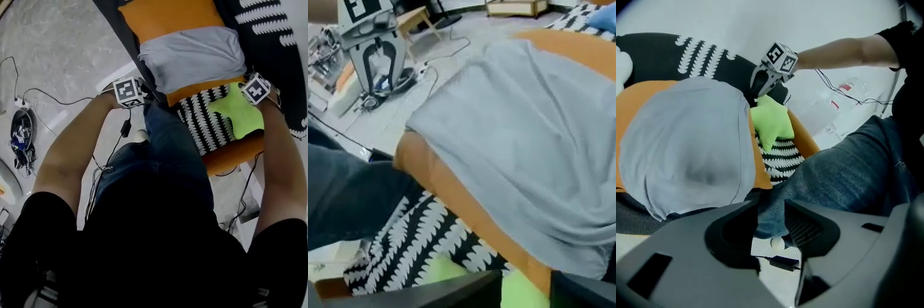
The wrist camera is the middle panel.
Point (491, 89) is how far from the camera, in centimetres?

23.0 centimetres.

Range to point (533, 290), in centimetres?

13.0 centimetres.

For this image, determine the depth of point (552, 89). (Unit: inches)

7.1 inches.

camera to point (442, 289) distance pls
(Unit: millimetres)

59 millimetres.

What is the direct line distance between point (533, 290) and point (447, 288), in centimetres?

14.9 centimetres.

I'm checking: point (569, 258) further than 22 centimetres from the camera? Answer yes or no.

No.

